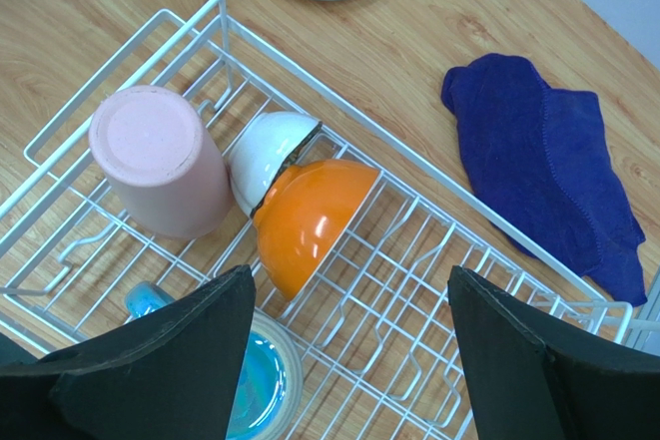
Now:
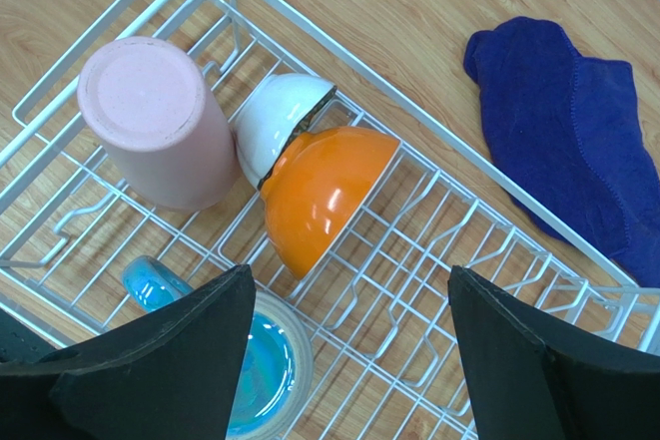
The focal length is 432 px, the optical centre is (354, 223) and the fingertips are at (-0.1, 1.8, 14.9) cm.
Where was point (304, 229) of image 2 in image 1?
[294, 254]
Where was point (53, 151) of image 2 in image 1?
[61, 187]
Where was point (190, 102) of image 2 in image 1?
[189, 142]
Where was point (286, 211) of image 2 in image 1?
[276, 237]
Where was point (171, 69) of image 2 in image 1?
[172, 113]
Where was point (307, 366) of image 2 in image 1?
[297, 382]
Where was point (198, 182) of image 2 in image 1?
[195, 212]
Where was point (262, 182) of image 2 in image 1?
[254, 211]
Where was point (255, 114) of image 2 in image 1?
[247, 149]
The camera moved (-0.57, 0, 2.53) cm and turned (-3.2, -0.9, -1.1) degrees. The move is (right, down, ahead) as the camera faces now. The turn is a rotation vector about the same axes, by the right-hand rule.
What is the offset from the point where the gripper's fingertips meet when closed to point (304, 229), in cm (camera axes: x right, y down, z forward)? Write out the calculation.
In image 1: (294, 254)
Lens distortion: small
With the camera's turn undone = (294, 254) rotated by (3.2, 0.9, 1.1) degrees = (301, 229)
Shift in x = 301 - 304 = -3 px, too small to triangulate
Estimated depth: about 25.4 cm
Right of the camera = (x - centre x) * depth / focal length = (304 - 354) * 25.4 / 432 = -2.9 cm
Down from the camera = (y - centre y) * depth / focal length = (229 - 223) * 25.4 / 432 = 0.4 cm
From the fingertips = (right, down, depth) - fingertips = (-2.9, 0.4, 25.4) - (-0.1, 1.8, 14.9) = (-2.8, -1.4, 10.5) cm
Would the fingertips close on that exact spot? no
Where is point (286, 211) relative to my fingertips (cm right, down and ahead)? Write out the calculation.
In image 1: (276, 237)
Lens distortion: small
With the camera's turn undone = (276, 237) rotated by (3.2, 0.9, 1.1) degrees = (283, 211)
Shift in x = 283 - 286 = -3 px, too small to triangulate
Estimated depth: about 26.1 cm
Right of the camera = (x - centre x) * depth / focal length = (286 - 354) * 26.1 / 432 = -4.1 cm
Down from the camera = (y - centre y) * depth / focal length = (211 - 223) * 26.1 / 432 = -0.7 cm
From the fingertips = (right, down, depth) - fingertips = (-4.1, -0.7, 26.1) - (-0.1, 1.8, 14.9) = (-4.0, -2.5, 11.2) cm
Would the fingertips close on that exact spot? no
